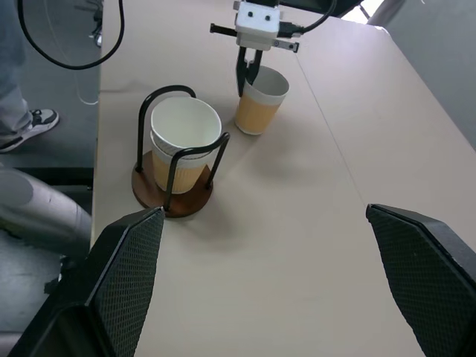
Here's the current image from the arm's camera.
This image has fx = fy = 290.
What is the maximum extent of the cup located at (262, 100)? In m, please. Leave out the unit.
0.100
How wide is the cup located at (262, 100), so I know how far to open the claw? In m, please. Leave out the unit.
0.055
